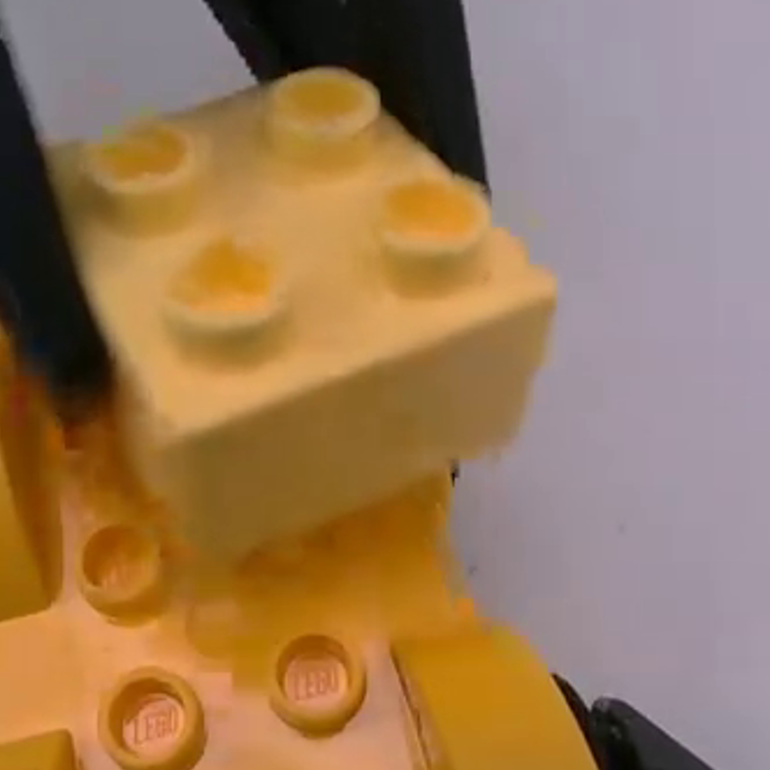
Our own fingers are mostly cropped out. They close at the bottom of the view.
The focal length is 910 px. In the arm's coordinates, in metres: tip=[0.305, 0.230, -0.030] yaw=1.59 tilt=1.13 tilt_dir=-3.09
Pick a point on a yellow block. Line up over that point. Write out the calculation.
Yellow block: pixel (318, 309)
Spot straight below the gripper: (278, 757)
Error right in the image ~ 0.006 m
Error up in the image ~ 0.017 m
Image right, in the arm's axes = (cos(yaw), sin(yaw)) = (cos(1.59), sin(1.59)) = (-0.019, 1.000)
Image up, in the arm's axes = (-sin(yaw), cos(yaw)) = (-1.000, -0.019)
Move = error right * image right + error up * image up = 0.006 * (-0.019, 1.000) + 0.017 * (-1.000, -0.019) = (-0.017, 0.006) m
New position = tip + move = (0.305, 0.230) + (-0.017, 0.006) = (0.288, 0.236) m
Distance to move = sqrt((-0.017)**2 + 0.006**2) = 0.018 m
Lined up before moving (within 0.02 m)? 0.018 < 0.02, so yes
